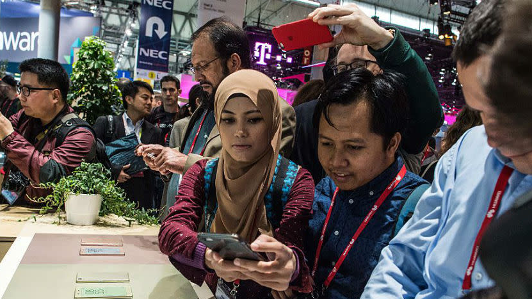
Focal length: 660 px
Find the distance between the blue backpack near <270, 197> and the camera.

Roughly 179.3 centimetres.

